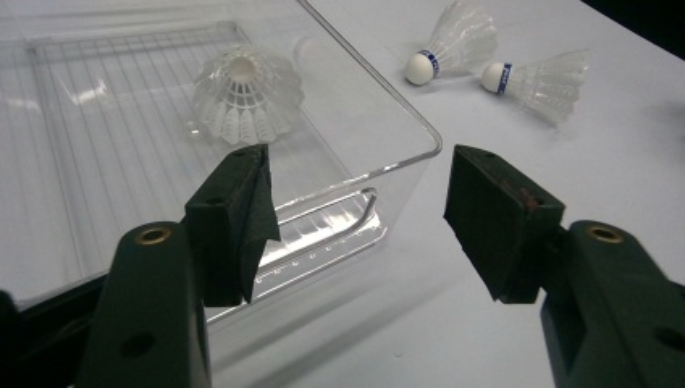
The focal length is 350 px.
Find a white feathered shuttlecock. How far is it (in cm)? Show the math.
Location: (462, 44)
Edges: (431, 34), (476, 66)
Size in the image = √((476 - 431)² + (66 - 34)²) = 55 px
Physical size ≈ 5.0 cm
Distance = focal length × physical size / size in the image = 350 × 5.0 / 55 = 31.8 cm
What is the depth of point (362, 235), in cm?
20.6
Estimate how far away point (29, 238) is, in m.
0.171
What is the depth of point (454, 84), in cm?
32.7
